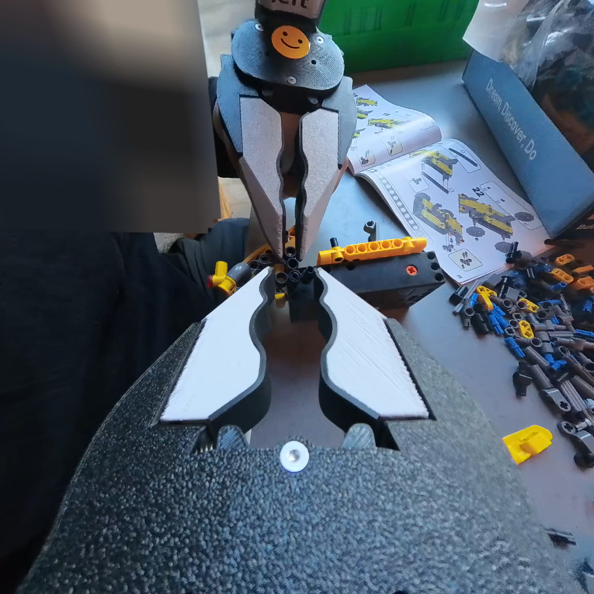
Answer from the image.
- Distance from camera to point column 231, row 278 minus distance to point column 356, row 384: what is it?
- 2.9 in
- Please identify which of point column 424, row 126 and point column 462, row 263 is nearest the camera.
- point column 462, row 263
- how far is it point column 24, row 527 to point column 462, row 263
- 14.3 in
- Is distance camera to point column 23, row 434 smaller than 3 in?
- no
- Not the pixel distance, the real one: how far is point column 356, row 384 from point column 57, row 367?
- 7.4 in
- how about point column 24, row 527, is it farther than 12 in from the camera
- no
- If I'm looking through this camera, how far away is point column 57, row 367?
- 6.1 in
